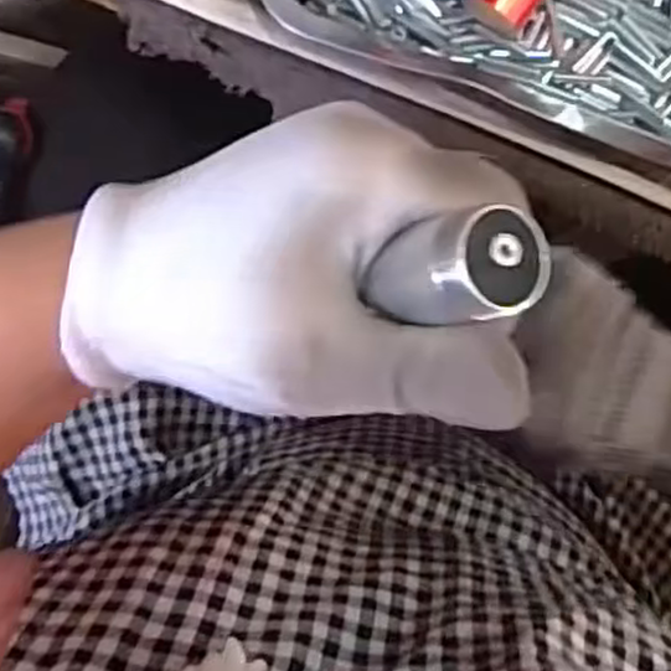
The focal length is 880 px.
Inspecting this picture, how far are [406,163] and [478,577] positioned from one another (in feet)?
0.537

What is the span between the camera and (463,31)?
15.20 inches

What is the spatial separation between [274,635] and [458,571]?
0.073 meters

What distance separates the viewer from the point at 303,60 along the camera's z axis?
394 millimetres

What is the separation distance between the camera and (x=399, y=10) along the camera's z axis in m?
0.387

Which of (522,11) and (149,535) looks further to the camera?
(522,11)

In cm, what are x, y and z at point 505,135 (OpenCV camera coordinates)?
(7.8, -9.2, 39.2)

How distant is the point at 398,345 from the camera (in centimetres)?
21.0

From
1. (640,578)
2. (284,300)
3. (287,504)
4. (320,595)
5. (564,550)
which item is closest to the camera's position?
(284,300)

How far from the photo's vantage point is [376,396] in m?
0.213

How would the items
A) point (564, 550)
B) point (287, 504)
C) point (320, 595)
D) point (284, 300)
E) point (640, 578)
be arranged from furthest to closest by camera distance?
point (640, 578) → point (564, 550) → point (287, 504) → point (320, 595) → point (284, 300)

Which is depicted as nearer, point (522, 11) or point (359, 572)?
point (359, 572)

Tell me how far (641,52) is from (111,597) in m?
0.316

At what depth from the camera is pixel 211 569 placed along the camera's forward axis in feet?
0.960

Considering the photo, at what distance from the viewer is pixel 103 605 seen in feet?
0.906

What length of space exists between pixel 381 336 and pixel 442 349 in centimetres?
1.5

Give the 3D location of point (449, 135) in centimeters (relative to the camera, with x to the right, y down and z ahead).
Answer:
(5.3, -9.3, 39.9)

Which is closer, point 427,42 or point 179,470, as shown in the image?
point 427,42

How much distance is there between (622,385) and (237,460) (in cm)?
27.8

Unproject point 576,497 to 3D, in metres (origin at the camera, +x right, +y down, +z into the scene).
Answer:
(0.145, 0.097, 0.531)

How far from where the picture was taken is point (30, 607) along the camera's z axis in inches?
10.91

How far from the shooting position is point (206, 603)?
0.919 ft
